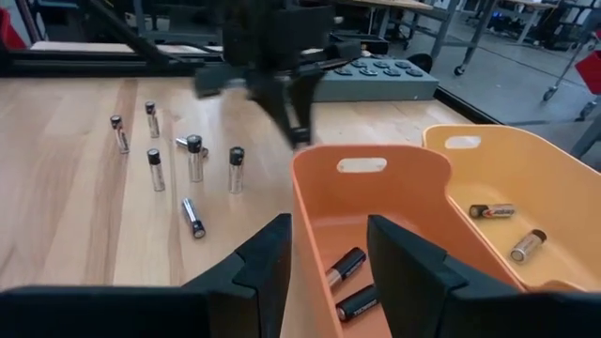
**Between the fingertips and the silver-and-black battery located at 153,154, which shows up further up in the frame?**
the silver-and-black battery located at 153,154

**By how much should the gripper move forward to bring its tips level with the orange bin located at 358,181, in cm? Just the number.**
15.8

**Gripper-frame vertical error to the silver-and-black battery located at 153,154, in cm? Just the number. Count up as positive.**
-2.8

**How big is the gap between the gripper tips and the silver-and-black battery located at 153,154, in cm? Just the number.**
22.6

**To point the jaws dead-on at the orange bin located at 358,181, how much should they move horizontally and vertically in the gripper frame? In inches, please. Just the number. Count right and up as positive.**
[+1.6, -2.0]

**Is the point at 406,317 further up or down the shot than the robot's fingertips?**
down

